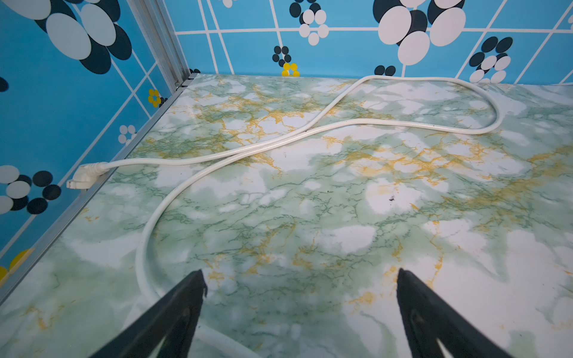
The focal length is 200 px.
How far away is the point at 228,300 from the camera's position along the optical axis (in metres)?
0.156

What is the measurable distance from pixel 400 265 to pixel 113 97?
42.3 cm

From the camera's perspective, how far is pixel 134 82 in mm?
331

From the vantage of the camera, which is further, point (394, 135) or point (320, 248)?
point (394, 135)

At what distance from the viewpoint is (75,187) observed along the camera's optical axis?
0.794 ft

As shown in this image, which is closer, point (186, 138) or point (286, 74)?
point (186, 138)

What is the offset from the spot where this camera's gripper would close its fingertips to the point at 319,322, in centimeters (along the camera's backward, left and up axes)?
(-5.1, -1.7, -5.5)

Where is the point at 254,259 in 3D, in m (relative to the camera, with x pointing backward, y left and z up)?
(-0.176, 0.036, -0.075)

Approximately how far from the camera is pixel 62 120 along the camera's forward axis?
0.792 feet

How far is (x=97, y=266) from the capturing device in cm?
17.5

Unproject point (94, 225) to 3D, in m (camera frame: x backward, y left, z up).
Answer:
(-0.203, 0.204, -0.054)

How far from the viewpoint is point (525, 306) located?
0.149 m

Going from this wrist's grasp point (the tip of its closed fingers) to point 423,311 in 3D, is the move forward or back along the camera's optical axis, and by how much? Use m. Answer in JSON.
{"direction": "back", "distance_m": 0.025}

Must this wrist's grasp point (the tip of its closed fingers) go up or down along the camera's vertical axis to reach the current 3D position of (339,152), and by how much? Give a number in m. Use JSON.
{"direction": "up", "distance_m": 0.071}

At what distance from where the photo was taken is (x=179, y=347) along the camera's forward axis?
0.273 feet

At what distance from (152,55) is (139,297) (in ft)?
1.236

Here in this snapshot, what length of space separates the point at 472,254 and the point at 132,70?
0.501m

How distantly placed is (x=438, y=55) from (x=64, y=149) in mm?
596

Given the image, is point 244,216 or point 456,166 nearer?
point 244,216

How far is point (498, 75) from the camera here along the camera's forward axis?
0.398 meters

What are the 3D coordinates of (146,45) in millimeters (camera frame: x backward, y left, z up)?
(-352, 263, 203)

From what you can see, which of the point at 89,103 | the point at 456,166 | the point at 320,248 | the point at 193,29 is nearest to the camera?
the point at 320,248

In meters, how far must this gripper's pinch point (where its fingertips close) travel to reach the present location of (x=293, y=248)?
0.088

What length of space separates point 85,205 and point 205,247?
0.536 feet

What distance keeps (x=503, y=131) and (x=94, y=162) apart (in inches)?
22.28

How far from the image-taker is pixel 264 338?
14.1cm

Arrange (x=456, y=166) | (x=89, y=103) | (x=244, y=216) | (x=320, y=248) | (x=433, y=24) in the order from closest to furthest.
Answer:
(x=320, y=248), (x=244, y=216), (x=456, y=166), (x=89, y=103), (x=433, y=24)
